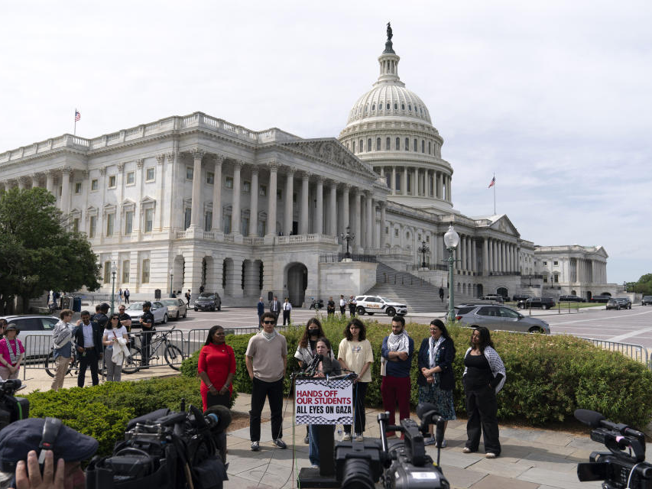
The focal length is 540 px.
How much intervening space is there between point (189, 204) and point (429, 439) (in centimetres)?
5320

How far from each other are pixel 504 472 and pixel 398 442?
3.87 meters

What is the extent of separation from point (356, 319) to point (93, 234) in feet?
193

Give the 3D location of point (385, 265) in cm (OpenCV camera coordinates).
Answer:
(705, 248, 6346)

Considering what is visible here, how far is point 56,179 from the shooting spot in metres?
64.3

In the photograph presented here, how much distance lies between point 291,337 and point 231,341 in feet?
4.88

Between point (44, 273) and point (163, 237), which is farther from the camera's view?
point (163, 237)

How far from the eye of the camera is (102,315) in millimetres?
14215

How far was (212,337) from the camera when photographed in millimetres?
8314

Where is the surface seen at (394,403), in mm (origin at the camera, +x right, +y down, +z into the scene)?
(1099, 2533, 8570)

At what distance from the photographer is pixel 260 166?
191 feet

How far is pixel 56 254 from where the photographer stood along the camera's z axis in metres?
36.7

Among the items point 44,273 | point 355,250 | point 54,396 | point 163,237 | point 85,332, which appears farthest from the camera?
point 355,250

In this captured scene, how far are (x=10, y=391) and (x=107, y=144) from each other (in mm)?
60967

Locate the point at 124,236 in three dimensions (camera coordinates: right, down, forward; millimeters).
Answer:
(-21801, -869, 57984)

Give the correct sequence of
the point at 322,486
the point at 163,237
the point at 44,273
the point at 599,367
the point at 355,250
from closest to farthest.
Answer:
the point at 322,486 < the point at 599,367 < the point at 44,273 < the point at 163,237 < the point at 355,250

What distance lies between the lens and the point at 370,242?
230ft

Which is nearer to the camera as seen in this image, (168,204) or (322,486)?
(322,486)

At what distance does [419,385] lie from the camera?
8624 mm

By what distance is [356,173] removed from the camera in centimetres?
6825

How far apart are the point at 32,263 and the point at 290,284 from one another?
2823 cm

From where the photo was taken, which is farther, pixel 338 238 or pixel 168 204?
pixel 338 238

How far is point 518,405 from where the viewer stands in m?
9.99
